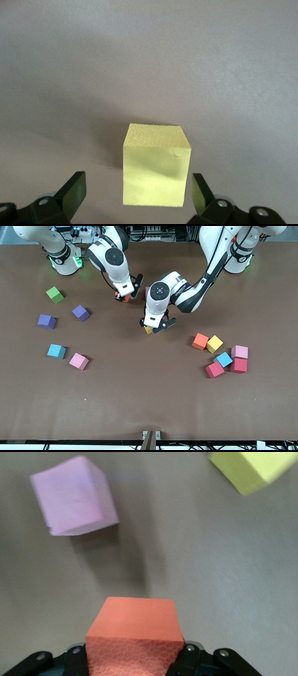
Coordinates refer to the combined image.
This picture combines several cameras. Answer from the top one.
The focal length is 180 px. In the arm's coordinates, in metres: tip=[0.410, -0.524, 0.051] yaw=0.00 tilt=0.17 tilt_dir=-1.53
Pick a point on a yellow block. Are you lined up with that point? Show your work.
Yellow block: pixel (154, 165)
Going straight down, the gripper lands at: (138, 182)
Offset right in the picture ≈ 0.014 m
Offset up in the picture ≈ 0.018 m
Picture right, in the arm's axes = (cos(yaw), sin(yaw)) = (cos(0.00), sin(0.00)) = (1.000, 0.000)
Picture up, in the arm's axes = (-sin(yaw), cos(yaw)) = (0.000, 1.000)
Move = offset right * picture right + offset up * picture up = 0.014 * (1.000, 0.000) + 0.018 * (0.000, 1.000) = (0.014, 0.018) m
New position = tip + move = (0.410, -0.524) + (0.014, 0.018) = (0.424, -0.506) m
Length of the move = sqrt(0.014^2 + 0.018^2) = 0.023 m
Lined up (within 0.02 m)? 0.023 >= 0.02, so no
